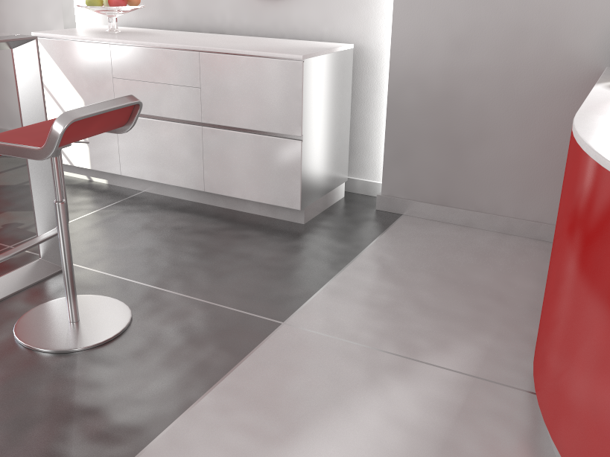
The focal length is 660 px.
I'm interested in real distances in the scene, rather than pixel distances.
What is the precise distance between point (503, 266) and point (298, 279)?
0.96m

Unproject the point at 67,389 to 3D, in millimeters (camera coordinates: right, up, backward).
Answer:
(-756, -513, -2114)

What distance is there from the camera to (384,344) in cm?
240

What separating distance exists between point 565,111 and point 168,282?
2.00 m

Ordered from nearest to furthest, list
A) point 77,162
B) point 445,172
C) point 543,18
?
point 543,18 < point 445,172 < point 77,162

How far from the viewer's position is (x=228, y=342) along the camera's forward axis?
2.40 metres

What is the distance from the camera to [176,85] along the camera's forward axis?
353cm

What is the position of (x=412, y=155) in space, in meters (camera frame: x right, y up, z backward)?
(0.58, 0.39, -3.54)

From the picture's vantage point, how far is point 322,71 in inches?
132

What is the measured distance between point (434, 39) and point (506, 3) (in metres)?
0.38

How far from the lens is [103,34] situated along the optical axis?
12.6 feet

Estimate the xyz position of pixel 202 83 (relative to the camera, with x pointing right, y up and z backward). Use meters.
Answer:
(-0.53, 0.76, -3.45)

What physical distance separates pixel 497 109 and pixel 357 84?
87 centimetres

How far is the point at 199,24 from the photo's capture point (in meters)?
4.14

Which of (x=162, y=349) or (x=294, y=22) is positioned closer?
(x=162, y=349)

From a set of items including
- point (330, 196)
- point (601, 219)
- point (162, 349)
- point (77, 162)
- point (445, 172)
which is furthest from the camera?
point (77, 162)

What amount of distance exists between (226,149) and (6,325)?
147cm

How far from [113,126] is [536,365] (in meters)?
1.58

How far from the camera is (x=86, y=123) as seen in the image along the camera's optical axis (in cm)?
209

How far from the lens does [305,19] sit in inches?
150

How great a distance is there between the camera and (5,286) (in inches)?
107

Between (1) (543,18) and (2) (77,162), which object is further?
(2) (77,162)
